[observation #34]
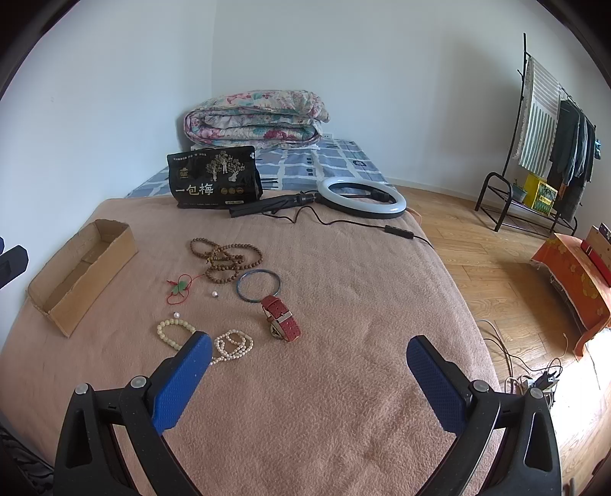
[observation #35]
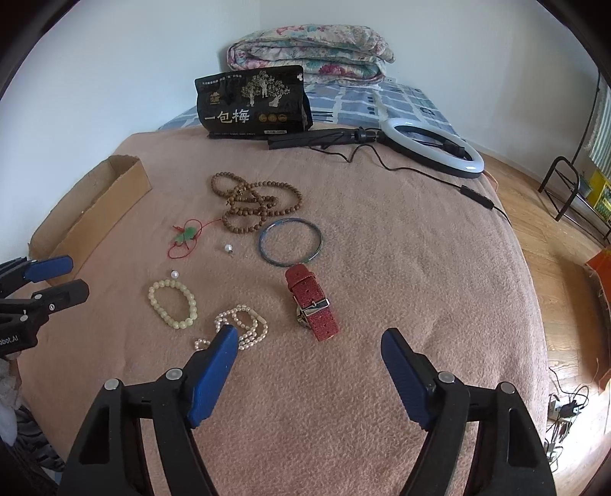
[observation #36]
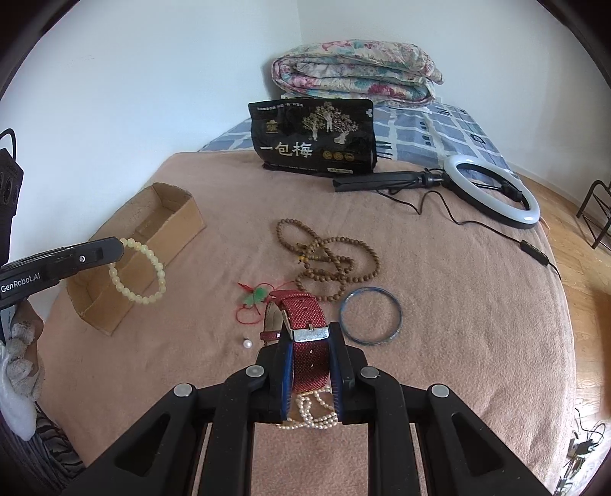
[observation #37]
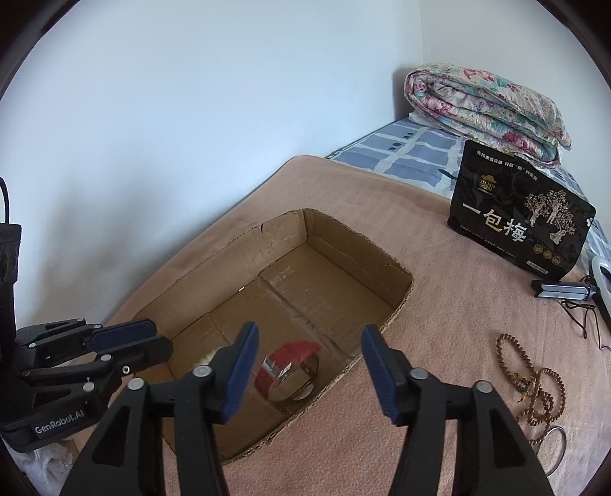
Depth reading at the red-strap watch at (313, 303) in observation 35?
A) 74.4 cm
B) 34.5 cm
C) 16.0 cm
C) 16.0 cm
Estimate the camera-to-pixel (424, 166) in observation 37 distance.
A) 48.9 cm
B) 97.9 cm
A) 48.9 cm
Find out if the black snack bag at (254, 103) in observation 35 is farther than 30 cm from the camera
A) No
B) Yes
B) Yes
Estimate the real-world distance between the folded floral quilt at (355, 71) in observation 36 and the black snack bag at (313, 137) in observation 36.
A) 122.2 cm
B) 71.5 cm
B) 71.5 cm
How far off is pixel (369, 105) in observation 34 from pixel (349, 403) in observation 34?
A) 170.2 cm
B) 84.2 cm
A) 170.2 cm
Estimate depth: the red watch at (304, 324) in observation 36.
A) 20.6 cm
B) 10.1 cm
B) 10.1 cm
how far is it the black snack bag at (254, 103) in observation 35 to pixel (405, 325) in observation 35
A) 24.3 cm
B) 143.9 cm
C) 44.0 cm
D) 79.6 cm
C) 44.0 cm
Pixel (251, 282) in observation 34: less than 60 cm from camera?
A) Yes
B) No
A) Yes
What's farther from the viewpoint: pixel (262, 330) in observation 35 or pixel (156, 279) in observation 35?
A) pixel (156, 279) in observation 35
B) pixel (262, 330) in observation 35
A) pixel (156, 279) in observation 35
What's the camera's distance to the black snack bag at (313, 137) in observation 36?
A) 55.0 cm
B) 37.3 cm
B) 37.3 cm
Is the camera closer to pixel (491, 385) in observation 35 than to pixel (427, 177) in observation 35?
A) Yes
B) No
A) Yes
